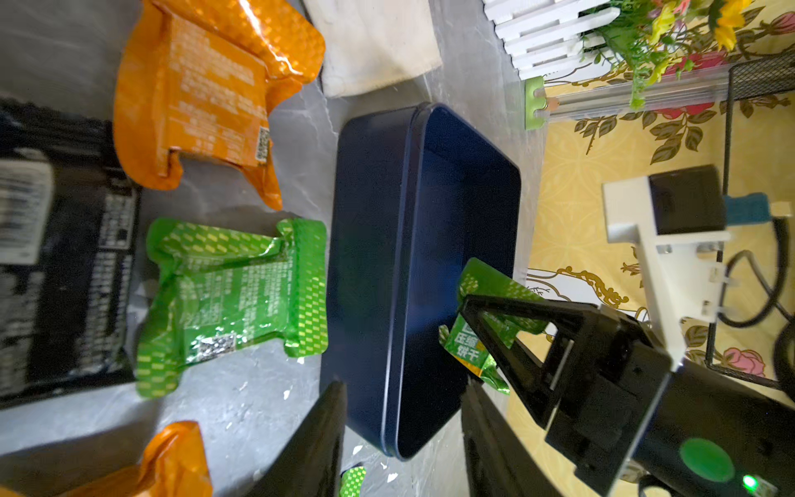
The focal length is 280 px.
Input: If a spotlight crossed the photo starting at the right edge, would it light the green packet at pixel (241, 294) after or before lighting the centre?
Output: After.
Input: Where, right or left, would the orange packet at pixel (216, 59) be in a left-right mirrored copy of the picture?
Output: Right.
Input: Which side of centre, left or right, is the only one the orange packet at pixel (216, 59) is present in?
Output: Left.
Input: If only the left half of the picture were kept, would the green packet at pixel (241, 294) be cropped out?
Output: No.
